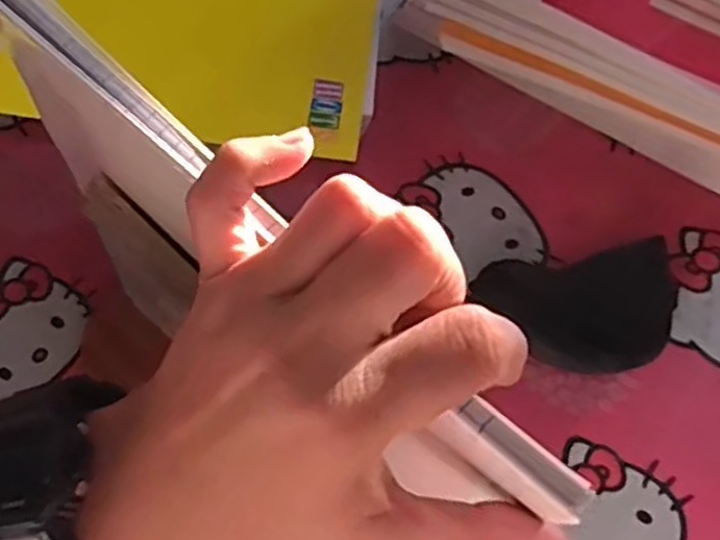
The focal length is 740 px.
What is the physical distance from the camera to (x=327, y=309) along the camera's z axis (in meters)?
0.173

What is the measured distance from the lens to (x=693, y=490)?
0.396m

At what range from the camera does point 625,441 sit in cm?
40.2

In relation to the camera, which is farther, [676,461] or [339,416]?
[676,461]

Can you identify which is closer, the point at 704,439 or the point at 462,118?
the point at 704,439

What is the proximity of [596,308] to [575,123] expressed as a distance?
0.127 meters

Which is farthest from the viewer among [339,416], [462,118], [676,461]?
[462,118]

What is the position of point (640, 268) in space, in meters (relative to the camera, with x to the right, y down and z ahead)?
(0.145, 0.000, 0.415)

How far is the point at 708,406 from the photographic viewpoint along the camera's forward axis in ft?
1.366

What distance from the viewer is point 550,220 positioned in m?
0.451

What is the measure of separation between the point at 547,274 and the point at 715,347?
0.326ft

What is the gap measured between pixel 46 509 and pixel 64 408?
0.101 ft

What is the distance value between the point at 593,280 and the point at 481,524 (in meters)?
0.239

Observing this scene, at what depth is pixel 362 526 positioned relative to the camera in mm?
192

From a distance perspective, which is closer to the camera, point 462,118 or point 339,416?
point 339,416

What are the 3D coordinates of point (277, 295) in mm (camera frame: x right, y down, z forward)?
(-21, 6, 179)

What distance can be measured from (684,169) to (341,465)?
1.189ft

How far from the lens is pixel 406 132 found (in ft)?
1.493

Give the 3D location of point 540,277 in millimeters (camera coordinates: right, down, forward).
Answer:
(95, 5, 418)

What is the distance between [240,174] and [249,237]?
0.063 ft

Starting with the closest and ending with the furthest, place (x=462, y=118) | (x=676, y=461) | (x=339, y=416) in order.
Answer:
(x=339, y=416) → (x=676, y=461) → (x=462, y=118)

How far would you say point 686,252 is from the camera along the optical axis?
0.451 meters

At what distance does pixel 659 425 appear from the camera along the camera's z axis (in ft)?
1.338
